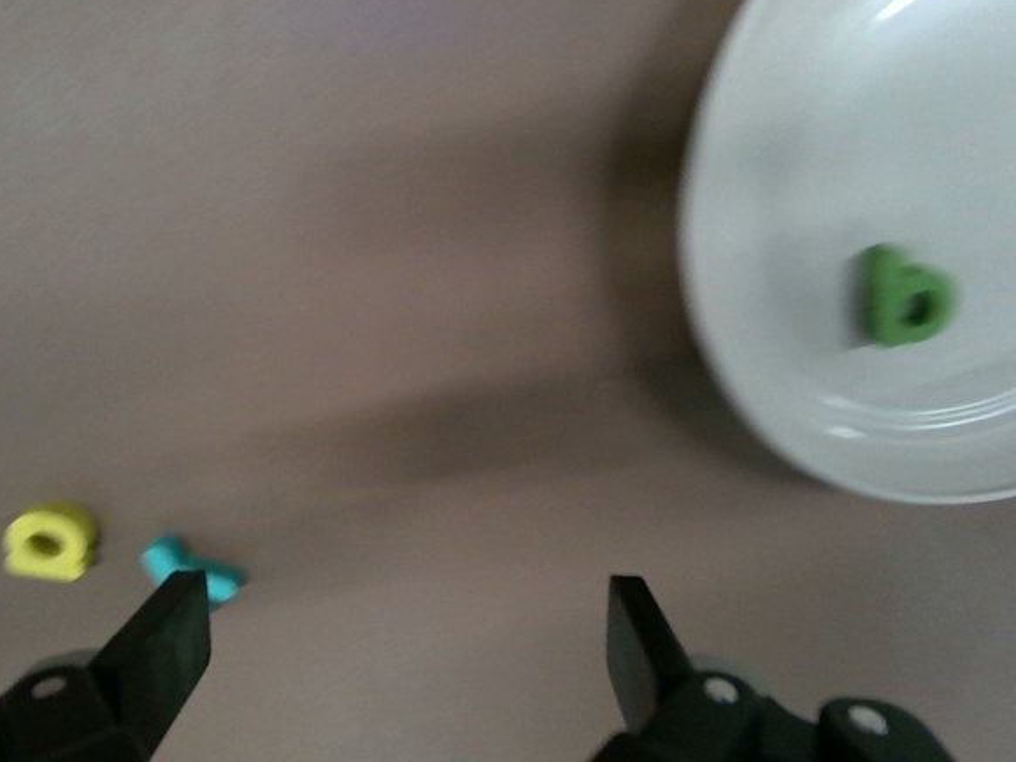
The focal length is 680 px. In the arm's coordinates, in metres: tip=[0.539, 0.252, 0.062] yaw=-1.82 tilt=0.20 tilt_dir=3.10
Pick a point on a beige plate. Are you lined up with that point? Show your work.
Beige plate: at (823, 132)
Spot straight below the gripper: (415, 458)
Offset right in the picture ≈ 0.120 m
Offset up in the picture ≈ 0.105 m
Picture right, in the arm's axes = (cos(yaw), sin(yaw)) = (cos(-1.82), sin(-1.82)) = (-0.247, -0.969)
Picture up, in the arm's axes = (-sin(yaw), cos(yaw)) = (0.969, -0.247)
Move = offset right × picture right + offset up × picture up = 0.120 × (-0.247, -0.969) + 0.105 × (0.969, -0.247) = (0.072, -0.142) m
Goal = tip + move = (0.539, 0.252) + (0.072, -0.142) = (0.611, 0.110) m
Length of the move = √(0.072² + (-0.142)²) = 0.159 m
Lined up (within 0.02 m)? 0.159 ≥ 0.02, so no
